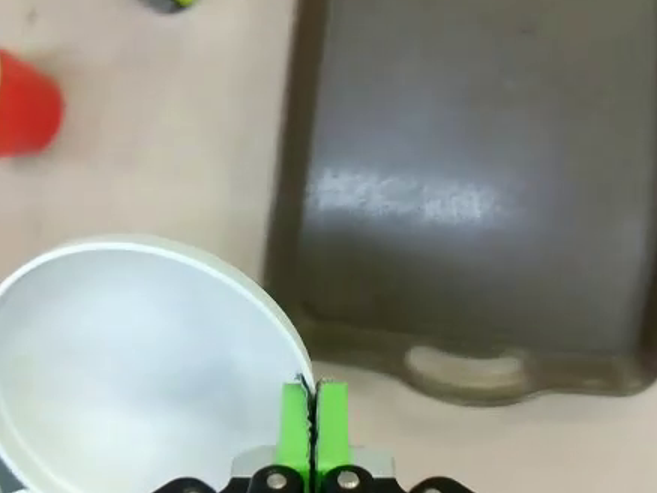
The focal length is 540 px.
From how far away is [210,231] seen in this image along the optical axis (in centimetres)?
37.5

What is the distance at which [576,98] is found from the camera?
1.109 ft

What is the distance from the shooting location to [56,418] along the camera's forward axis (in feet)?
0.59

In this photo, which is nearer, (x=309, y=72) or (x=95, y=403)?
(x=95, y=403)

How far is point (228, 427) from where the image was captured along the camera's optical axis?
186 mm

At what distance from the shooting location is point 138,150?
376 mm

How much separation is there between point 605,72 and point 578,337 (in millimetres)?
188

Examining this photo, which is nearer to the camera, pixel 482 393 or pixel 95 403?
pixel 95 403

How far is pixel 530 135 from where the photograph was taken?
344 mm

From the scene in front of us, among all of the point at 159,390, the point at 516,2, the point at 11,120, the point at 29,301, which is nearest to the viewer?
the point at 29,301

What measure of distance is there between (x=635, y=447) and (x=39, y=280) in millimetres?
411

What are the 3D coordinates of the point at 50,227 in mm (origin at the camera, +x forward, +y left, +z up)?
(390, 219, 17)

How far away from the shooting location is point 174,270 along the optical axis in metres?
0.17

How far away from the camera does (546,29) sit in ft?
1.10

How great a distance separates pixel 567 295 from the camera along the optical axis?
35.2 cm

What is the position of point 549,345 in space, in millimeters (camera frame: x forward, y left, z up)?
(356, -156, -68)

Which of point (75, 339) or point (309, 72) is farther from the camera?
point (309, 72)

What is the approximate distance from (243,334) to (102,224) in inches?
10.11

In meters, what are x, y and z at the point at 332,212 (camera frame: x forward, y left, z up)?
(0.364, -0.003, 0.023)

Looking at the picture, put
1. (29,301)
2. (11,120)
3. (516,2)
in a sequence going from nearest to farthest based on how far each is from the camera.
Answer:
(29,301), (11,120), (516,2)

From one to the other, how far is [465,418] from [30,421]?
11.37 inches

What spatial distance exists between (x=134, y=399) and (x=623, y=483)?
1.221 feet

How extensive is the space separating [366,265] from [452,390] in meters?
0.10
